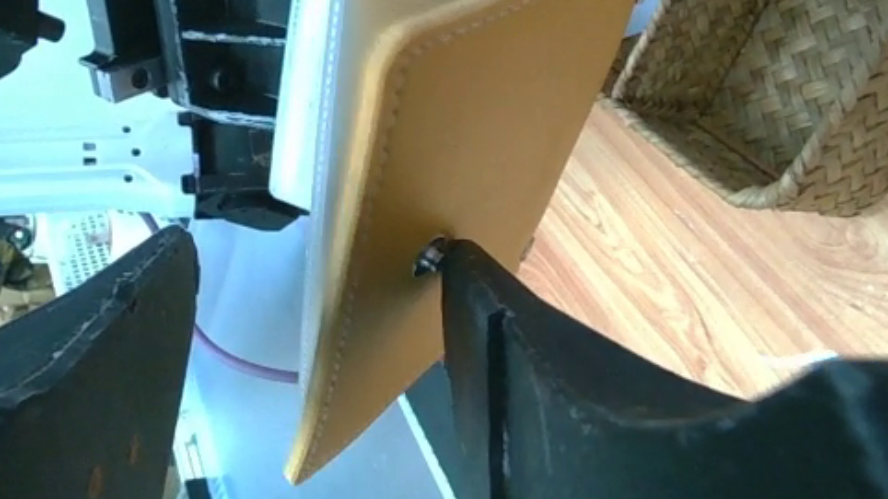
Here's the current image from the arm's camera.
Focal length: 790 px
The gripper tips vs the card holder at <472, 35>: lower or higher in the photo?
lower
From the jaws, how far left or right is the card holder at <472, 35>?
1.0 inches right
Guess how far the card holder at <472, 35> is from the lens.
about 4.6 inches
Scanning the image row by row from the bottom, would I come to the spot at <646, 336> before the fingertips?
yes
